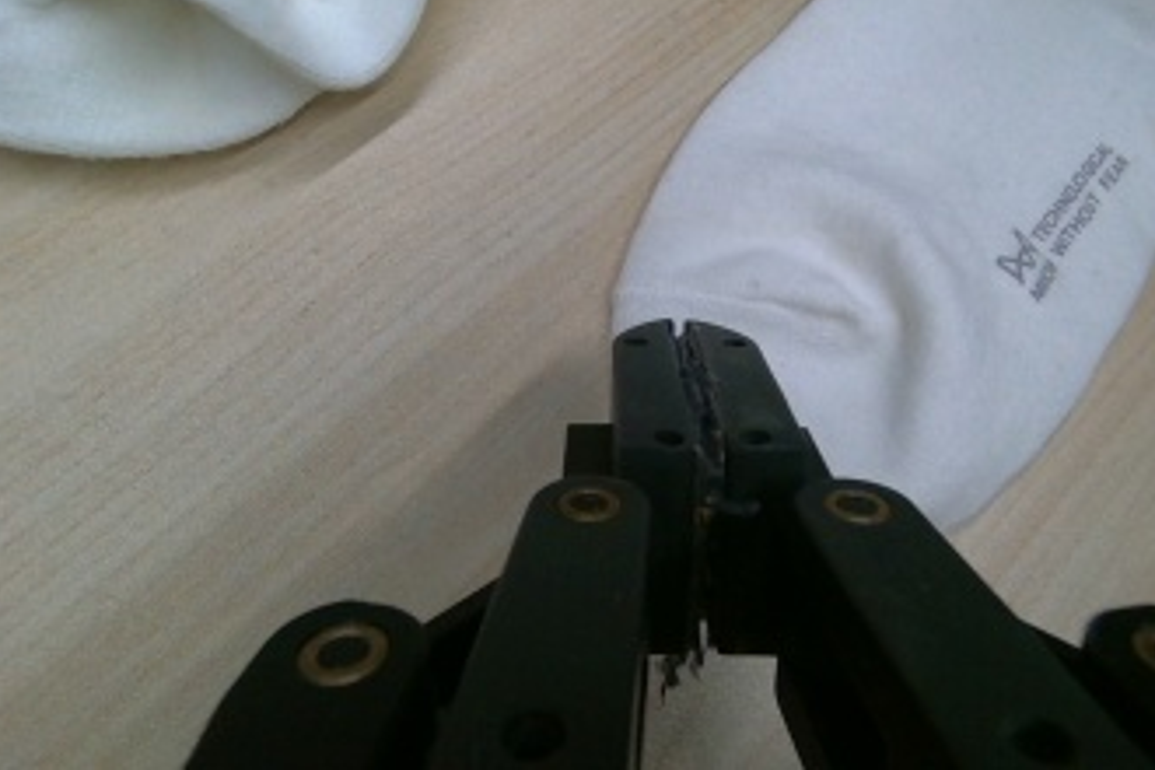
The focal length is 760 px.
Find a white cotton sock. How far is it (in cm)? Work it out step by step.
Position in the image: (936, 173)
Endpoints: (808, 11), (1143, 275)
Apparent size = sqrt((1143 - 808)^2 + (275 - 11)^2) = 427 px
True size ≈ 8.1 cm
Distance from the camera = focal length * true size / apparent size = 760 * 8.1 / 427 = 14.4 cm
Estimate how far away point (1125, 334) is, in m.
0.14
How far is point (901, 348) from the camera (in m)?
0.13
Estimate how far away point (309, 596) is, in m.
0.10
